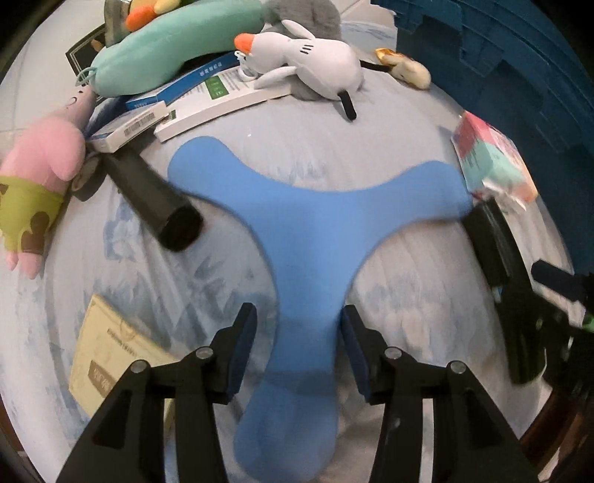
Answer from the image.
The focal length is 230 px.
How far away from the viewer does the black roll at pixel (x=159, y=208) sit (centimeters)? Answer in a sentence. Answer: The camera is 12.0 cm from the black roll at pixel (x=159, y=208).
For this image, is the point at (x=286, y=323) less than 26 cm away from the camera? Answer: yes
Compare the depth of the point at (x=158, y=164) and the point at (x=108, y=300). Which is farther? Answer in a sentence. Answer: That would be the point at (x=158, y=164).
From where this photo was taken, how far away is the point at (x=330, y=106) (centimeters)? Tell me briefly. Answer: 18.7 cm, roughly.
camera to the point at (x=365, y=188) distance pls
I need it in centimeters. Tell me briefly. Answer: 14.8 cm, roughly.
From this vantage point, how far off is the point at (x=225, y=359) (centimeters)? Tell me briefly. Answer: Somewhere near 7.5 cm.
Distance of the point at (x=353, y=175) from the lens (centimeters)? Tell me briefly. Answer: Close to 15.5 cm.
Distance, the black roll at pixel (x=159, y=208) to the point at (x=330, y=106) (centimeters)? Answer in a sentence. Answer: It's about 17.7 cm.
